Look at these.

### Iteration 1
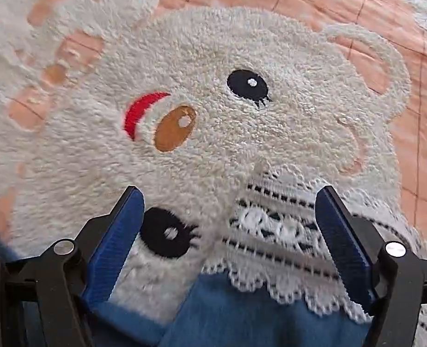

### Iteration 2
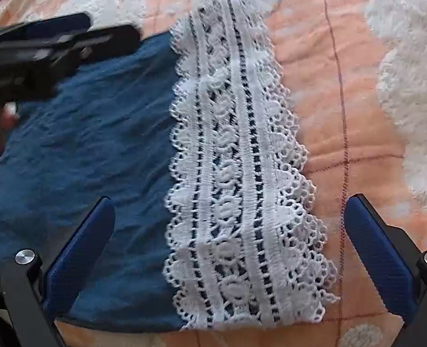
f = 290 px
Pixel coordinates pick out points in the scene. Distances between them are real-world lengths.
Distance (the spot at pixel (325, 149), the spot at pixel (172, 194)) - 8.4cm
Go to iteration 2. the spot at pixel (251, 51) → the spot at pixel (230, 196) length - 8.6cm
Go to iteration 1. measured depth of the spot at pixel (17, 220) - 15.5cm
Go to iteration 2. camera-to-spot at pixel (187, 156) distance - 16.2cm
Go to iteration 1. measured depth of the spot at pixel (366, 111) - 19.0cm
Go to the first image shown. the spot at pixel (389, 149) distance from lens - 17.9cm
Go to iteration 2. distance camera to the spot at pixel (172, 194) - 15.8cm
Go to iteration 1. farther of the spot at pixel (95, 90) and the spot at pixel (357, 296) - the spot at pixel (95, 90)
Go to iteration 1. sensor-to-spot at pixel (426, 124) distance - 18.7cm
